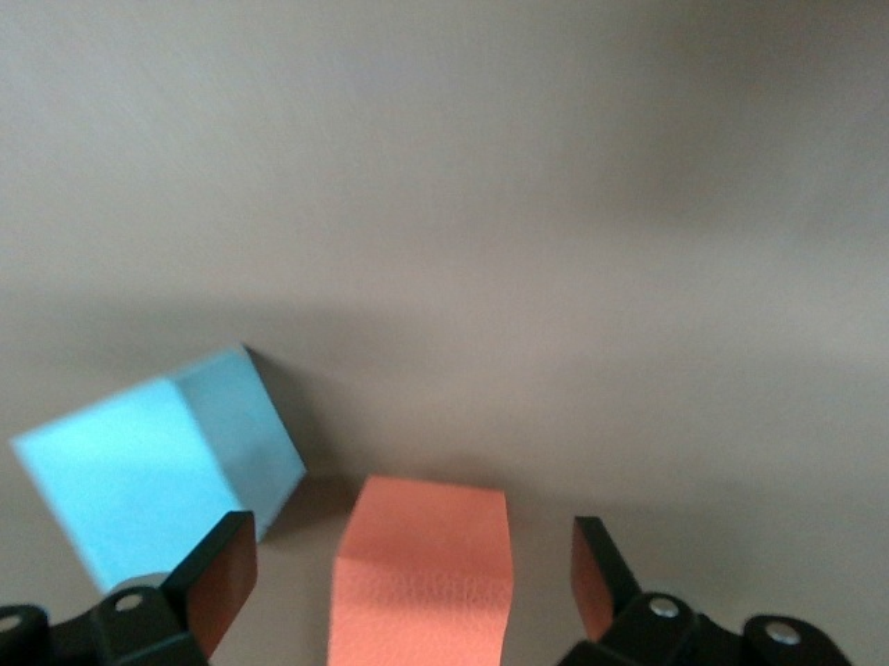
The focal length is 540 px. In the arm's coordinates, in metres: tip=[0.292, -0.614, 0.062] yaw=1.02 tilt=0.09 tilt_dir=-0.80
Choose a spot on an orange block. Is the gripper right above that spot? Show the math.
Orange block: at (424, 569)
Spot straight below the gripper: (427, 458)
Offset right in the image ≈ 0.002 m
Offset up in the image ≈ -0.013 m
Image right, in the arm's axes = (cos(yaw), sin(yaw)) = (cos(1.02), sin(1.02)) = (0.523, 0.852)
Image up, in the arm's axes = (-sin(yaw), cos(yaw)) = (-0.852, 0.523)
Move = offset right × image right + offset up × image up = 0.002 × (0.523, 0.852) + (-0.013) × (-0.852, 0.523) = (0.012, -0.005) m
New position = tip + move = (0.292, -0.614) + (0.012, -0.005) = (0.304, -0.619) m
Distance to move = √(0.012² + (-0.005)²) = 0.013 m
Lined up (within 0.02 m)? 0.013 < 0.02, so yes
